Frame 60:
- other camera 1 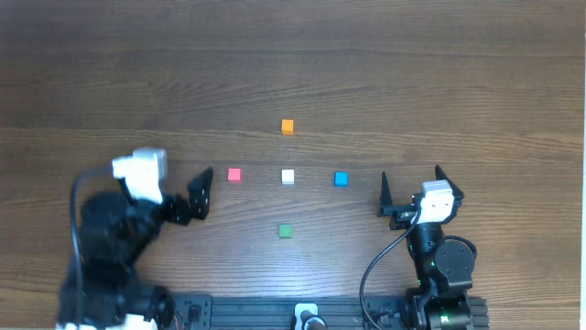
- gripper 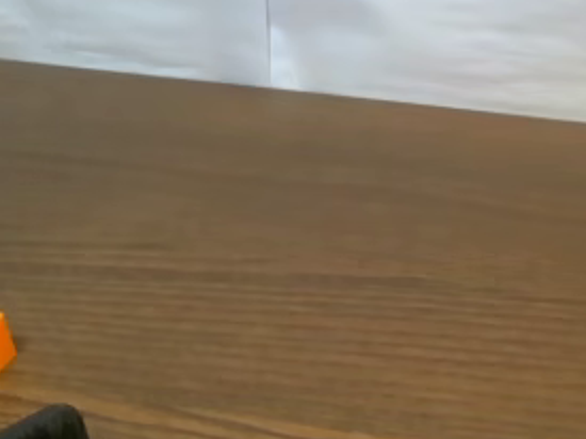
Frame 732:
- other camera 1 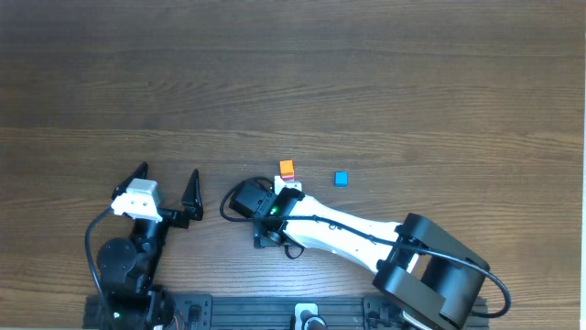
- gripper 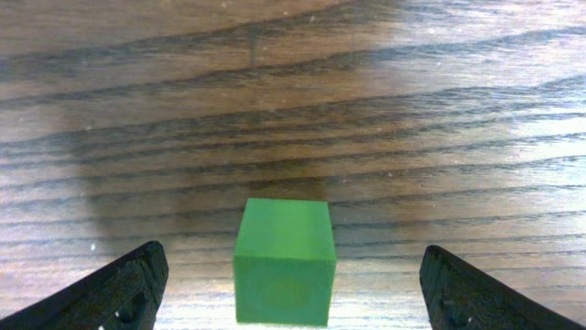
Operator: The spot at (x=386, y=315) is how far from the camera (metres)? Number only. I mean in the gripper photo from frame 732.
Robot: 0.119
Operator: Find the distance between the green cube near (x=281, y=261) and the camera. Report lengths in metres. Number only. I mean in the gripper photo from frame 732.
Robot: 0.074
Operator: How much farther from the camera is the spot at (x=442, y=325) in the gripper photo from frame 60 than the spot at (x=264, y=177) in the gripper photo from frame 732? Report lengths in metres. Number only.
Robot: 0.276
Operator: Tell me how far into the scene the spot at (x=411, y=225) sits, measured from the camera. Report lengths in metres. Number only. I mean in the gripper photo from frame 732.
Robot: 0.100
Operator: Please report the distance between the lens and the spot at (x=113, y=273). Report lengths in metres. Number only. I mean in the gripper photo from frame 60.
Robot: 0.425
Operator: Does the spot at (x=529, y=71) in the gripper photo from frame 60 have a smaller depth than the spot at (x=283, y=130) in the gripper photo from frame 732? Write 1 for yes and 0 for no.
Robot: 0
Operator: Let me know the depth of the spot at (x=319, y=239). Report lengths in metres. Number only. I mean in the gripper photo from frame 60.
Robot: 0.444
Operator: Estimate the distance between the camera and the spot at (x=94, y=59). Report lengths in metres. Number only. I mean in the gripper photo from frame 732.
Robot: 0.078
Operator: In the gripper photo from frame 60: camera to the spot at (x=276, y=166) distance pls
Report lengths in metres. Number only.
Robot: 0.525
